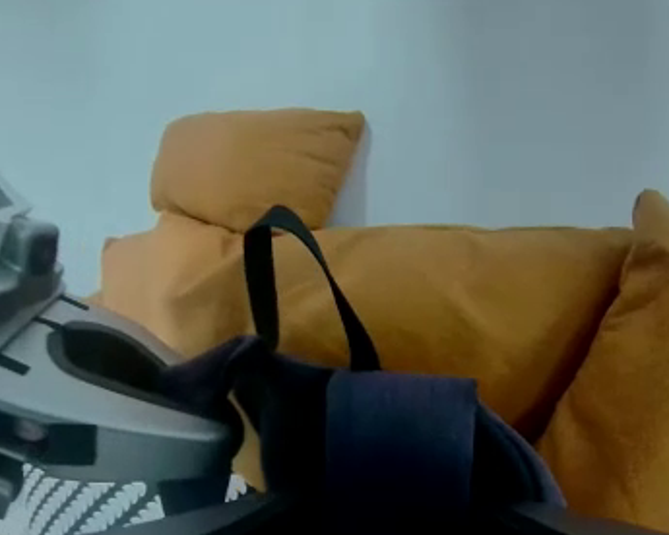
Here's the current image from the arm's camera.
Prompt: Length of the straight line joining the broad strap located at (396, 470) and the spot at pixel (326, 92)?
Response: 39.1 centimeters

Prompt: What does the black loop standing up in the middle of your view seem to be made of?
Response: Fabric webbing

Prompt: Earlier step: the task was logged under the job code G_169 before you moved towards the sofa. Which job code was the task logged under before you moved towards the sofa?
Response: G_169

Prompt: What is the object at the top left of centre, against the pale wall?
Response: It is a mustard-coloured cushion.

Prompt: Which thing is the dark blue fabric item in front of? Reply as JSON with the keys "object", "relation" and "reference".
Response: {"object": "dark blue fabric item", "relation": "in front of", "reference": "mustard-coloured sofa"}

